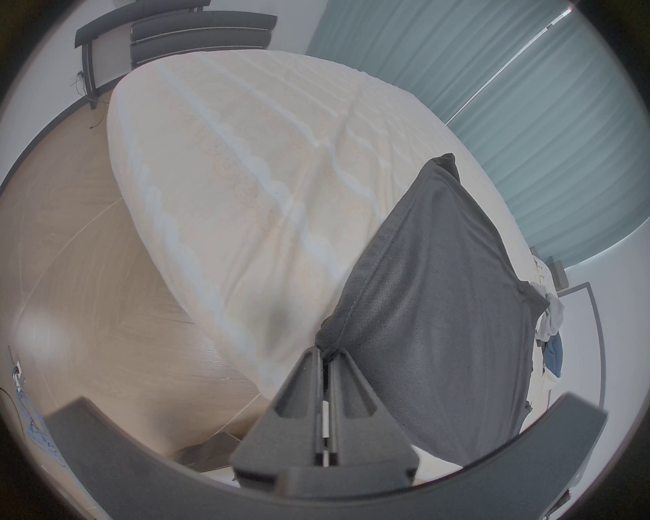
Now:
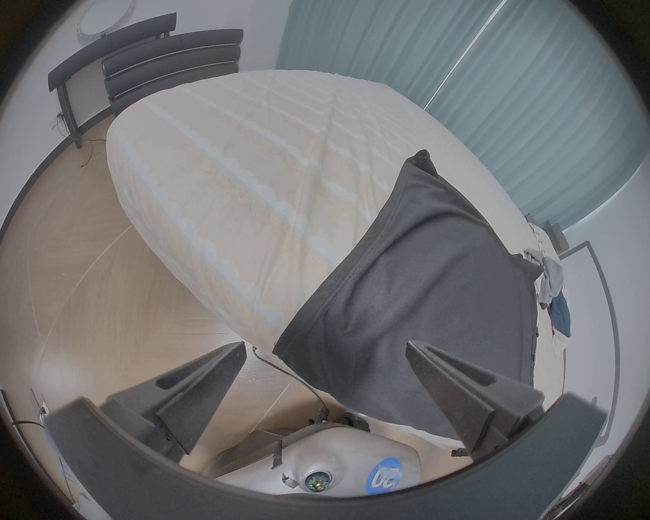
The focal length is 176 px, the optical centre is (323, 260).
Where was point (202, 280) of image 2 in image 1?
[162, 269]
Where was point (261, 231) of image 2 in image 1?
[242, 215]
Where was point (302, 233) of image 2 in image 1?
[296, 227]
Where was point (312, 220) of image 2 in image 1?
[314, 212]
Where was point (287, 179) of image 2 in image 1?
[291, 157]
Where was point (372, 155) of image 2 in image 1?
[394, 153]
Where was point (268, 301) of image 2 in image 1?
[235, 314]
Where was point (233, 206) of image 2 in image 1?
[212, 178]
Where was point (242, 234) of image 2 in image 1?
[216, 216]
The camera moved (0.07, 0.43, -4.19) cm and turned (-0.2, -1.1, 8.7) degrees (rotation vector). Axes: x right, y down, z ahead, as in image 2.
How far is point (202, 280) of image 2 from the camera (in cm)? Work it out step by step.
In image 1: (162, 269)
Lens distortion: too large to triangulate
Estimated depth ≈ 14.2 cm
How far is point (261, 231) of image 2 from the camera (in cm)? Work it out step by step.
In image 1: (242, 215)
Lens distortion: too large to triangulate
Estimated depth ≈ 14.4 cm
